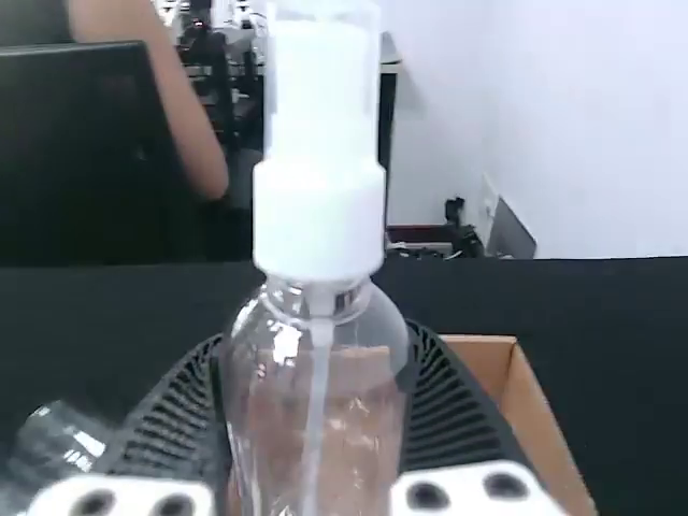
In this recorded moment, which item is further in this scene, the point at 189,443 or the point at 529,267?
the point at 529,267

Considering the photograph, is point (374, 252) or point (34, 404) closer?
point (374, 252)

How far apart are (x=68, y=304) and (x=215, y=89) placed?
0.744m

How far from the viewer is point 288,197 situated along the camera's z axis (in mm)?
90

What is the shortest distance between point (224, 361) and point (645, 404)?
0.290 m

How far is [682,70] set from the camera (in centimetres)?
65.2

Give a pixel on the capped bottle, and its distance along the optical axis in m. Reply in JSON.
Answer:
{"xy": [313, 420], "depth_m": 0.102}

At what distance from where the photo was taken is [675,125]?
0.674 m

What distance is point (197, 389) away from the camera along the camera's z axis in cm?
10.0

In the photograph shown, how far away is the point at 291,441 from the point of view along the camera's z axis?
4.11 inches

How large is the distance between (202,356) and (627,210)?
0.862 metres

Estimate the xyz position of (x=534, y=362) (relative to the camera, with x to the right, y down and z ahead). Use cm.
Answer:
(13.1, 7.3, 32.8)

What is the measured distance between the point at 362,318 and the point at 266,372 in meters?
0.023

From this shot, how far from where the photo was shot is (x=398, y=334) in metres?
0.109

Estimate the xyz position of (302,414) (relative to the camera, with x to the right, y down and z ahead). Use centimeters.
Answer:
(-0.7, 3.4, 10.2)

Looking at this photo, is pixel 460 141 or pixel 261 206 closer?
pixel 261 206

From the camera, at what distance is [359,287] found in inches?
3.99

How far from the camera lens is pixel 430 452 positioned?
8.6cm
